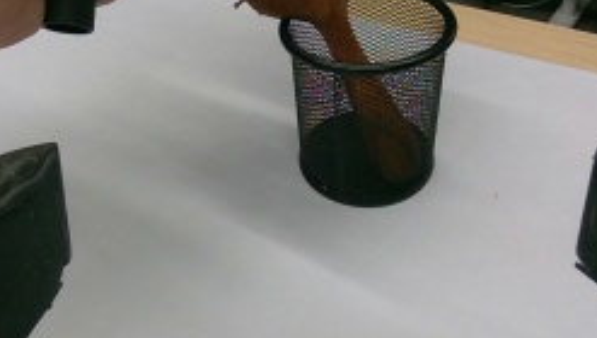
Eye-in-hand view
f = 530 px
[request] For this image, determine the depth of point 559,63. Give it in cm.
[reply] Looks like 42.4 cm.
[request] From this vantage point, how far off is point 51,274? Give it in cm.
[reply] That's 8.4 cm.
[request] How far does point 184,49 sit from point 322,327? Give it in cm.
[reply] Close to 28.4 cm.
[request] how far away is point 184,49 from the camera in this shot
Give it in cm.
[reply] That's 44.7 cm.
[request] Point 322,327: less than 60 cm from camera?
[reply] yes
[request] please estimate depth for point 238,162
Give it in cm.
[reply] It's roughly 34.0 cm from the lens.
